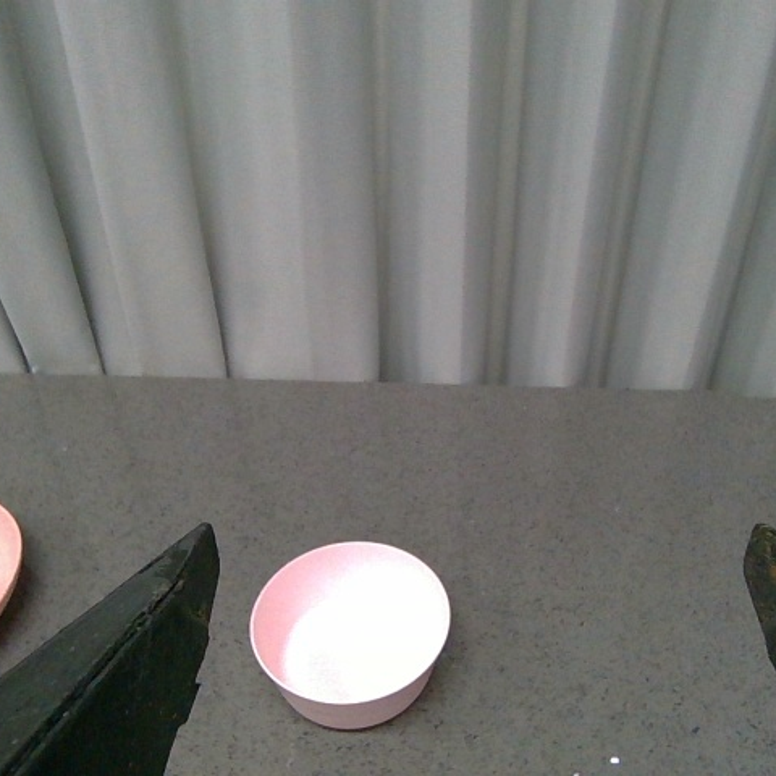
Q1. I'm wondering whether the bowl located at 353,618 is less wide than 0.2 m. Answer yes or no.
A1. yes

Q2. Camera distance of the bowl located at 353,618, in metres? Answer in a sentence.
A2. Looking through the camera, the bowl located at 353,618 is about 0.444 m away.

